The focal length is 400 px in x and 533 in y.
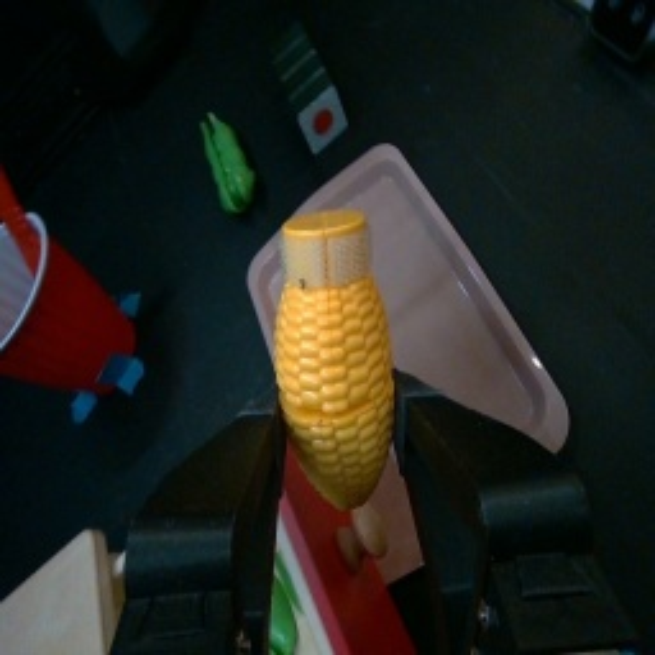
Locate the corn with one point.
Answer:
[336, 359]

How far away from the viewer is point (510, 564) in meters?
0.072

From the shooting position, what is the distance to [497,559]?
7.2 centimetres

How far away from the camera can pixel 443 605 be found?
10.0cm

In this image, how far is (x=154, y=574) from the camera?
69mm

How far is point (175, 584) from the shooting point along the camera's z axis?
0.228 ft

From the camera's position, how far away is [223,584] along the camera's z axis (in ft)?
0.229

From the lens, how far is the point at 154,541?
7.0 cm

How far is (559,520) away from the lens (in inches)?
2.84
